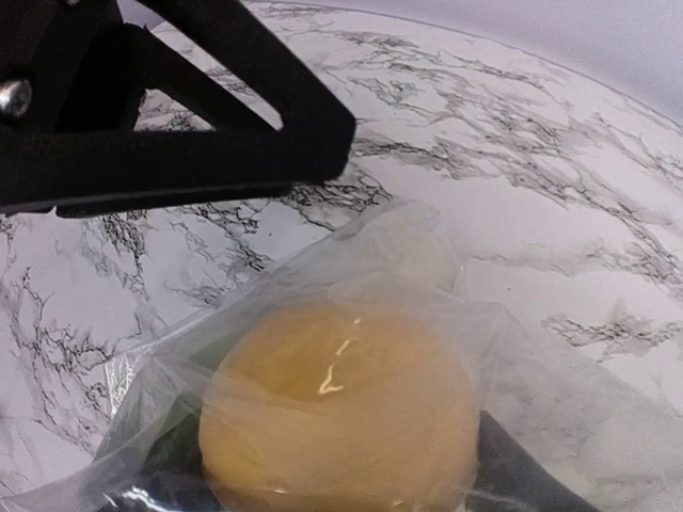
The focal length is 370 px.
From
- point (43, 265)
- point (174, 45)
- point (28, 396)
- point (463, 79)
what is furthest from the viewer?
point (174, 45)

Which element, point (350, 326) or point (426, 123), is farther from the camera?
point (426, 123)

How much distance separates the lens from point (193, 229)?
0.25 meters

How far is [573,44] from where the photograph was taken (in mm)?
324

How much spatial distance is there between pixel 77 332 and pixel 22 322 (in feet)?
0.23

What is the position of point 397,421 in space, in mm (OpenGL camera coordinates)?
(13, -33, -67)

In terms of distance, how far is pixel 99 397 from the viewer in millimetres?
193

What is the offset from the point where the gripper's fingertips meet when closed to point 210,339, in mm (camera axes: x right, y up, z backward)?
(-76, -1, -114)

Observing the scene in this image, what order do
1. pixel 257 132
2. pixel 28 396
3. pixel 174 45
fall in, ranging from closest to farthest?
pixel 257 132
pixel 28 396
pixel 174 45

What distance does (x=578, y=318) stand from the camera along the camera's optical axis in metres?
0.19

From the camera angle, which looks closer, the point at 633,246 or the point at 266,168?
the point at 266,168

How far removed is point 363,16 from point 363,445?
0.49m

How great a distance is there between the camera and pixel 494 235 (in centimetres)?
22.9

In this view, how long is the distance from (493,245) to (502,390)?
0.306 feet

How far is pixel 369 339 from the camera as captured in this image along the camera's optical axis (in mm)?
80

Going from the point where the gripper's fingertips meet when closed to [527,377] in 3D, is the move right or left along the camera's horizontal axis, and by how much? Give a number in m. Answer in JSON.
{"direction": "right", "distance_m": 0.107}

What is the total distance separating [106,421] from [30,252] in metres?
0.19

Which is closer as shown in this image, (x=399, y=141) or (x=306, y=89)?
(x=306, y=89)

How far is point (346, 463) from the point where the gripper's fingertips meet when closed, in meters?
0.03

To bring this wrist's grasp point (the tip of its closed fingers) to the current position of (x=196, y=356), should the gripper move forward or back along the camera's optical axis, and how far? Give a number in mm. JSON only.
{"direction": "forward", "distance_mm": 108}

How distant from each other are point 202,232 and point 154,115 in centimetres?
18.1

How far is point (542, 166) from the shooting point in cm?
25.6

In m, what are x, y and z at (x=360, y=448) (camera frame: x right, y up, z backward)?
(0.005, -0.037, -0.063)

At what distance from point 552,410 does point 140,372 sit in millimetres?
246

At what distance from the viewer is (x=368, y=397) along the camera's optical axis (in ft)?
0.23

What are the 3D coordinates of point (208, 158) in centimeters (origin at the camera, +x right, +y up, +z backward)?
(-2.2, 1.7, -6.0)

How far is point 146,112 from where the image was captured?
34.3cm
